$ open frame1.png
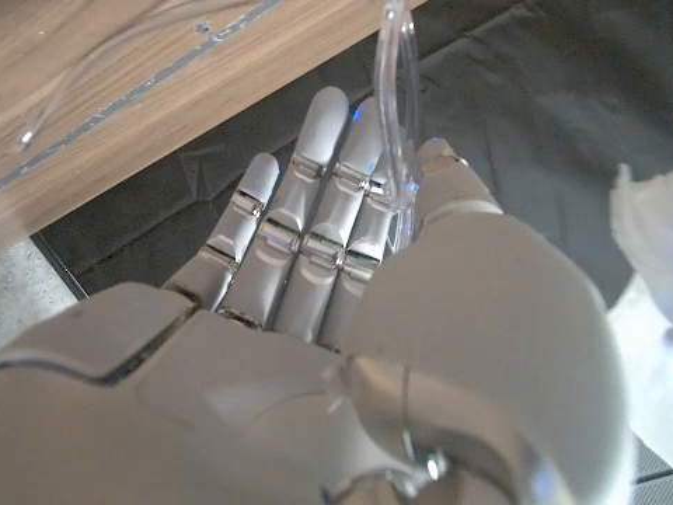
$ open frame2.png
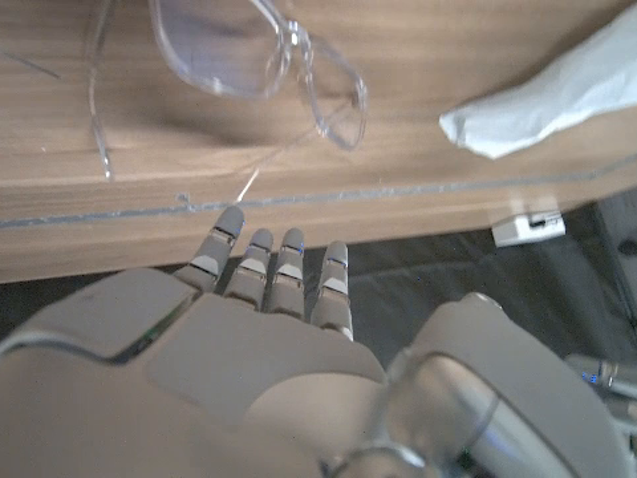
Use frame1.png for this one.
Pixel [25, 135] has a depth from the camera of 261mm.
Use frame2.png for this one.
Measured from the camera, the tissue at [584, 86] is 202mm away.
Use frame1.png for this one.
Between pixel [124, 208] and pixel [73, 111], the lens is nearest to pixel [73, 111].
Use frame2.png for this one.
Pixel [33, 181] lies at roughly 228mm from the camera.
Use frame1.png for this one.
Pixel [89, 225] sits 608mm from the camera.
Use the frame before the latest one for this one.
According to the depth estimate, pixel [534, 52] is 523mm from the camera.
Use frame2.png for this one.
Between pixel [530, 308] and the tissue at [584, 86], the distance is 629mm.
